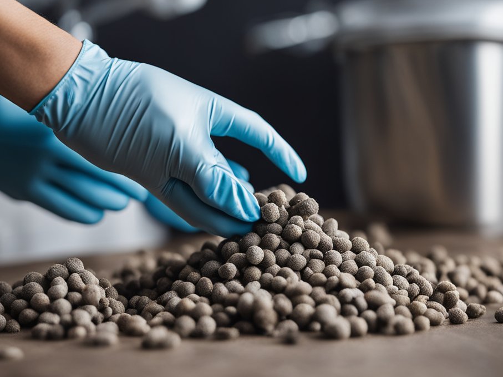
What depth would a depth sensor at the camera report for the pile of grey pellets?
54.2 cm

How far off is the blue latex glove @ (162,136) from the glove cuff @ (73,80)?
6.4 cm

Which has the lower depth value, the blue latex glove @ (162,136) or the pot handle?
The blue latex glove

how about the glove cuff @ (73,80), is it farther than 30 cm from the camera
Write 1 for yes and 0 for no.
1

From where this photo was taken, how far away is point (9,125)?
68.1 cm

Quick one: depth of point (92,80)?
57.8 cm

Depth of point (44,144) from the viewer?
67.9 cm

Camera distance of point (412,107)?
86.7 cm

